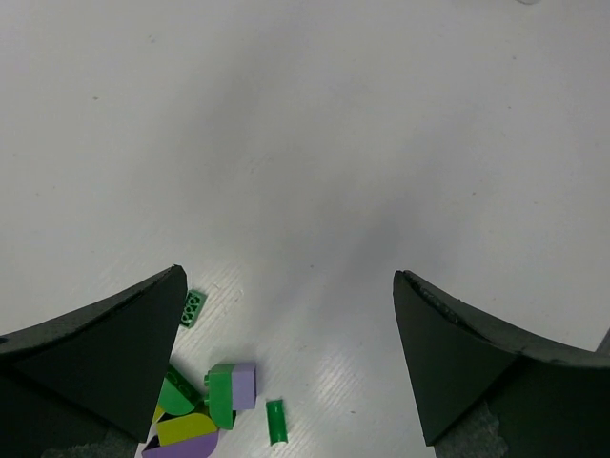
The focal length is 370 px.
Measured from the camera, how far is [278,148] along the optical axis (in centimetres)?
37.3

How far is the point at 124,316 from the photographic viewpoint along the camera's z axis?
0.098 m

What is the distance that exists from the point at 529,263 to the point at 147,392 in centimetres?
38.6

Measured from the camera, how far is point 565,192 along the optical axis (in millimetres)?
392

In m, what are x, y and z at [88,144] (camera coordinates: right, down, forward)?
(-0.209, -0.084, 0.359)

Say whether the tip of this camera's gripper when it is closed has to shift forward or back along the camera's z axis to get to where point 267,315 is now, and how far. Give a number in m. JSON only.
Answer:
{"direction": "forward", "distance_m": 0.204}

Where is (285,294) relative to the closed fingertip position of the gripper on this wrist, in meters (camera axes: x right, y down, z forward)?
(-0.012, 0.042, 0.208)

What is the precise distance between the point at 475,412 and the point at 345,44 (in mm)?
391

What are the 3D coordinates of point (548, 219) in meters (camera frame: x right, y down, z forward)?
(0.256, -0.012, 0.387)

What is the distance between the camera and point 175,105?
370 mm

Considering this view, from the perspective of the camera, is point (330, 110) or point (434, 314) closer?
point (434, 314)

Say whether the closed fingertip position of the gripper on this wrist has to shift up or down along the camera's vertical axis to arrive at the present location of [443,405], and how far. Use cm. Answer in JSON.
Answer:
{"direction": "down", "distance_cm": 2.9}

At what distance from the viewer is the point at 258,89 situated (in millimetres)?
379

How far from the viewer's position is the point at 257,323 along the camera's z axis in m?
0.352

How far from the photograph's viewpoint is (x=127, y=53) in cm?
37.2

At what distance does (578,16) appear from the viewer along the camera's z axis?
418 mm

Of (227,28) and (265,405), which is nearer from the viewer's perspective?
(265,405)

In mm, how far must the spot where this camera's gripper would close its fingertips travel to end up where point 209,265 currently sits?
222

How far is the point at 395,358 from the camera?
35.8 centimetres

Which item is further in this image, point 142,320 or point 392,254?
point 392,254

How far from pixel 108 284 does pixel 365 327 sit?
0.246 metres

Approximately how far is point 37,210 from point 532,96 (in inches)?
20.43

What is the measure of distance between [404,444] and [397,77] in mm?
366

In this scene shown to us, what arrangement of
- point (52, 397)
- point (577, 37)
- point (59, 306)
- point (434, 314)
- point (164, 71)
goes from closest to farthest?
point (52, 397)
point (434, 314)
point (59, 306)
point (164, 71)
point (577, 37)

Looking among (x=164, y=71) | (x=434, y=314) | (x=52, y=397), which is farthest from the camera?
(x=164, y=71)

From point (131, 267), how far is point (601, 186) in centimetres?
49.2

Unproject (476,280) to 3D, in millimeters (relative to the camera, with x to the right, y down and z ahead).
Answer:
(173, 49, 373)
